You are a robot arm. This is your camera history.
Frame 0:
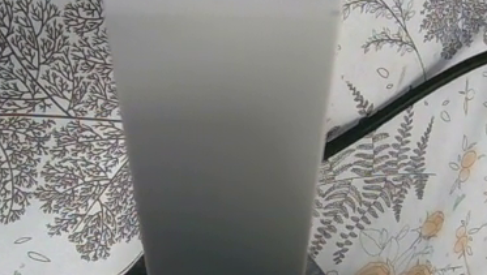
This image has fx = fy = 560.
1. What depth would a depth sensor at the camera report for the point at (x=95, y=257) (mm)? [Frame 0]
roughly 218 millimeters
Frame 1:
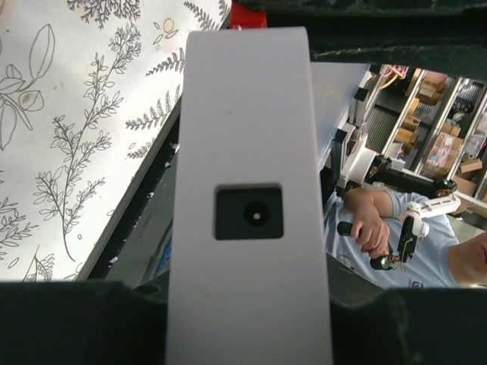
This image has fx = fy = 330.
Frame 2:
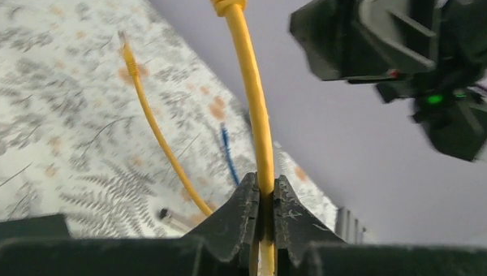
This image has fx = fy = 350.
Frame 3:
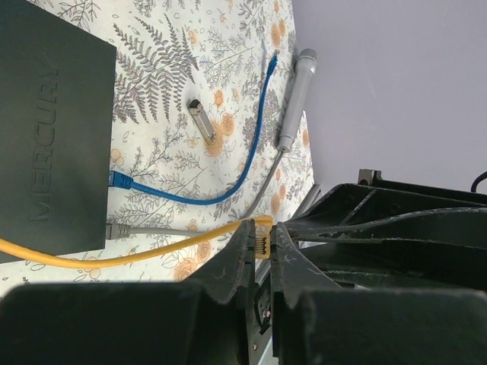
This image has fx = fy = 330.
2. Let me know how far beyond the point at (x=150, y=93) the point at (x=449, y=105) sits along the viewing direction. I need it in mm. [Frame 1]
roughly 3160 millimeters
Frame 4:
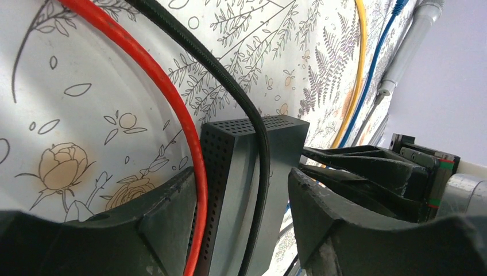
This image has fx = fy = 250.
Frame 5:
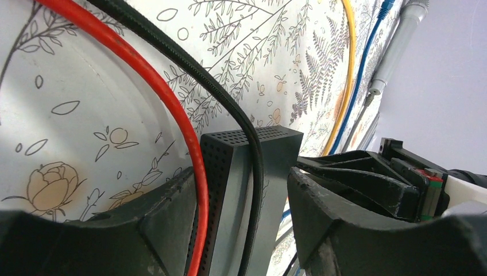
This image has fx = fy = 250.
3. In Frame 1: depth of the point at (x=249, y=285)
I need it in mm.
roughly 63 millimeters
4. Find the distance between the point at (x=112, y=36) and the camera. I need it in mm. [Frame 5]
roughly 88 millimeters
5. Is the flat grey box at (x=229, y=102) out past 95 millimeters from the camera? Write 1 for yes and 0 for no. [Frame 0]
0
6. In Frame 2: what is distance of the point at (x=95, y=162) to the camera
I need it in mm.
roughly 412 millimeters
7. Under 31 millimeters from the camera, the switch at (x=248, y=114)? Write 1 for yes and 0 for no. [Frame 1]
0
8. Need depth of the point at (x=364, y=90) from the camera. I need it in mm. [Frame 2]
roughly 717 millimeters
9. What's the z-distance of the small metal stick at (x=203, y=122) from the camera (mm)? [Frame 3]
roughly 392 millimeters
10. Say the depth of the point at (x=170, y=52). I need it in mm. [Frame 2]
roughly 701 millimeters
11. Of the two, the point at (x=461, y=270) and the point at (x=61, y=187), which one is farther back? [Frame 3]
the point at (x=61, y=187)
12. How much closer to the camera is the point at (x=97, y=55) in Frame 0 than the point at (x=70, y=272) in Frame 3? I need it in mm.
64 millimeters
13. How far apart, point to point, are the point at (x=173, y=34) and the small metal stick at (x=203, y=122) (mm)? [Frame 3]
roughly 99 millimeters
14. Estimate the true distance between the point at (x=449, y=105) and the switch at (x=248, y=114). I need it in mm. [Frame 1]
roughly 4040 millimeters
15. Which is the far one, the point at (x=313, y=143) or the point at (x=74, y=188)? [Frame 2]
the point at (x=313, y=143)
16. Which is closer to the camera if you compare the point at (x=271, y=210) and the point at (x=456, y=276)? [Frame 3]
the point at (x=456, y=276)
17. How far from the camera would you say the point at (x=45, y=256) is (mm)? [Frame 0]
roughly 207 millimeters
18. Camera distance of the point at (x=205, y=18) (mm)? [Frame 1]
roughly 196 millimeters
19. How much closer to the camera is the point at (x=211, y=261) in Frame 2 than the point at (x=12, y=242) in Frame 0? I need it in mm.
158 millimeters
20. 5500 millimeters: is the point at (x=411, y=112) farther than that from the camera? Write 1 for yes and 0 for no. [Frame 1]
0
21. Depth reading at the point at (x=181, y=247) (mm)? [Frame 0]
roughly 79 millimeters
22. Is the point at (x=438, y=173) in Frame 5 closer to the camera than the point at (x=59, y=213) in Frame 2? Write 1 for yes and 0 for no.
1
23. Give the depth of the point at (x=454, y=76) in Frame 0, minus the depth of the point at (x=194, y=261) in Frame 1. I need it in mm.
230 millimeters
